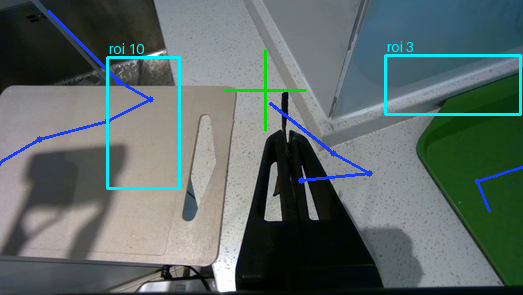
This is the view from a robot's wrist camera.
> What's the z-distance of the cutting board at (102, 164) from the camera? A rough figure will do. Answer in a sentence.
It's roughly 0.39 meters from the lens.
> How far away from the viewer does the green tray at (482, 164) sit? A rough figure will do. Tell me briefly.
Depth: 0.38 meters.
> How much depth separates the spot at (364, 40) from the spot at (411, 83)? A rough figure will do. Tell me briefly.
Just about 0.10 meters.
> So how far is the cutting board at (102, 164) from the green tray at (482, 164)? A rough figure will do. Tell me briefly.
Estimated: 0.57 meters.
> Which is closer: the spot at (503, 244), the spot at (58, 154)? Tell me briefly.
The spot at (503, 244), it seems.
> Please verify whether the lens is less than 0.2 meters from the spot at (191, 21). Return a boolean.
False
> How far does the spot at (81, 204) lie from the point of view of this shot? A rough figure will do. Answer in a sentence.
That's 0.36 meters.
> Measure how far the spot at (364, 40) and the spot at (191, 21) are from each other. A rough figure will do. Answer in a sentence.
I'd say 0.40 meters.
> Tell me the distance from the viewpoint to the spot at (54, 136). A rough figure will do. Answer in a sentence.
The depth is 0.41 meters.
